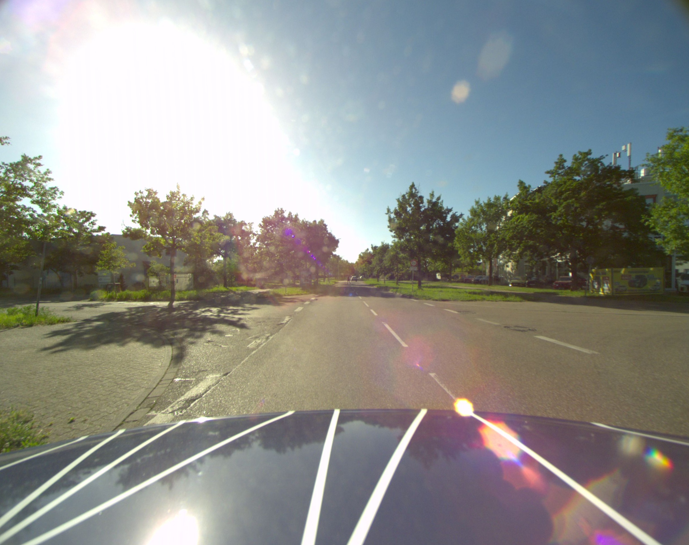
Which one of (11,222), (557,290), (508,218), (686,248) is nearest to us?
(11,222)

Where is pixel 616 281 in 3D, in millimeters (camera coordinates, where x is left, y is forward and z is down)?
(-17269, 16903, 595)

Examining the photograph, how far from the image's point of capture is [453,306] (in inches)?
597

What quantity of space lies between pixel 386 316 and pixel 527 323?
4.93m

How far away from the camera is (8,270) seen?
3040 centimetres

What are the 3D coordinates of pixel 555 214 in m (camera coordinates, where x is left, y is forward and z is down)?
(-15.36, 19.44, -4.19)

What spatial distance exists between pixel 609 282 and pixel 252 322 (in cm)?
2212

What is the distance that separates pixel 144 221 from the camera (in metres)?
17.6

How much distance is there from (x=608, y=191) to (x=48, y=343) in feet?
98.0

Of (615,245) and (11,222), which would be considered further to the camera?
(615,245)

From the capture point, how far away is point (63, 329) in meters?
8.48

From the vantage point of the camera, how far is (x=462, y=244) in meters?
34.5

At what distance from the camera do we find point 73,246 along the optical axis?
2581 cm

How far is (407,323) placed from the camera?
8.99 metres

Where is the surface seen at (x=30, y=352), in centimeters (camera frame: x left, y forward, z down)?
(733, 573, 187)

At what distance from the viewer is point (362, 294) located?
915 inches

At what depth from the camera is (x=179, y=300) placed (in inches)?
710

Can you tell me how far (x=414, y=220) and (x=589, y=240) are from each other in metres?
12.7

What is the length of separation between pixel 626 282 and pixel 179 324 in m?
25.2

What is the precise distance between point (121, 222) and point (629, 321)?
27.1 metres

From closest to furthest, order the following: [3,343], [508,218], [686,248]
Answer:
[3,343] < [686,248] < [508,218]

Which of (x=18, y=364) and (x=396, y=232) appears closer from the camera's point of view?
(x=18, y=364)

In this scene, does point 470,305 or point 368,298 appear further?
point 368,298
